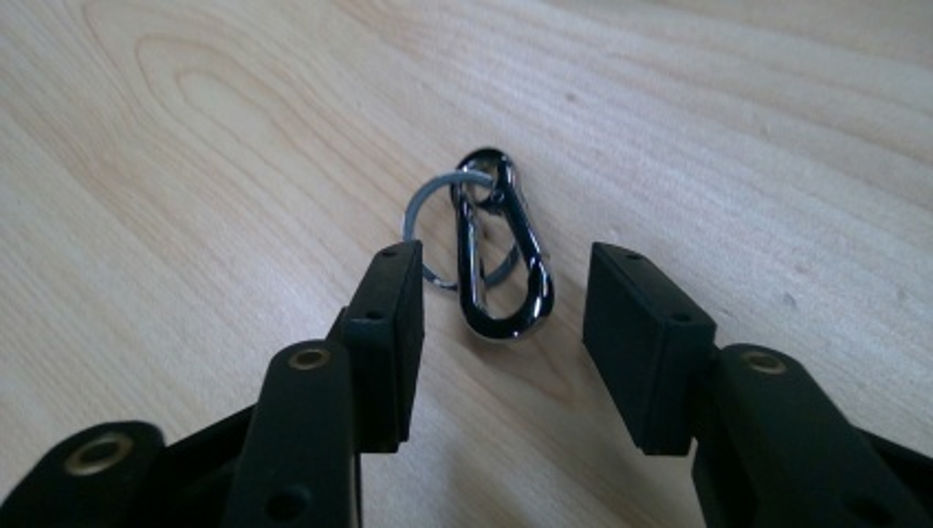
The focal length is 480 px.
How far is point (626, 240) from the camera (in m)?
0.116
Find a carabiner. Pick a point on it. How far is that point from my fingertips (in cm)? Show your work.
Where the fingertips would meet: pixel (503, 291), depth ≈ 11.2 cm
Carabiner: pixel (502, 203), depth ≈ 11.9 cm
Forward = object depth - fingertip depth = 11.9 - 11.2 = 0.7 cm
Right of the fingertips ≈ 0.0 cm
Down from the fingertips ≈ -2.1 cm
Distance = sqrt(forward^2 + right^2 + down^2) = sqrt(0.7^2 + 0.0^2 + (-2.1)^2) = 2.2 cm
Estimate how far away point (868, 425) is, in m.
0.101
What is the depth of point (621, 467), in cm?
10.7
